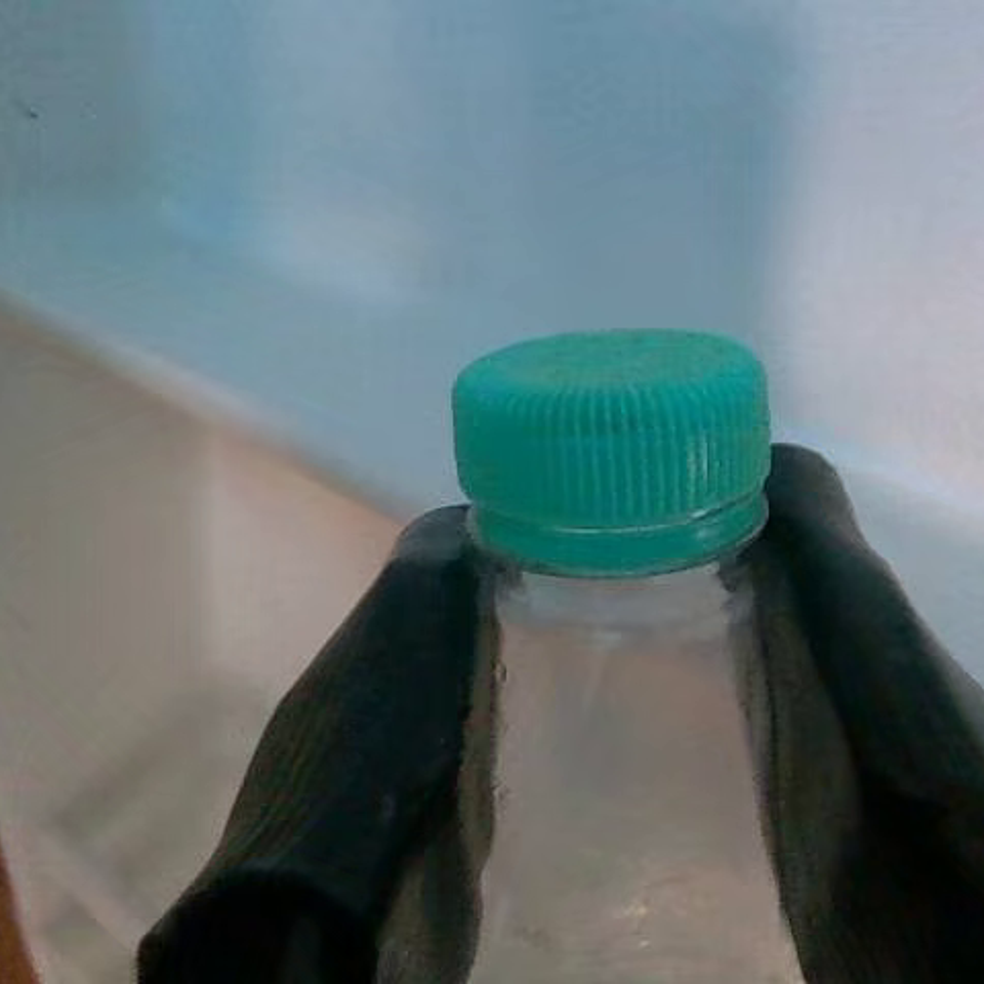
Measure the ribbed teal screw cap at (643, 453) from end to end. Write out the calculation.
Physical span ≈ 2.9 cm
Endpoints: (456, 453), (767, 453)
Apparent span = 767 − 456 = 311 px
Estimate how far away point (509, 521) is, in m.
0.076
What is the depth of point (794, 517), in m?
0.080
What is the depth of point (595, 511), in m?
0.072
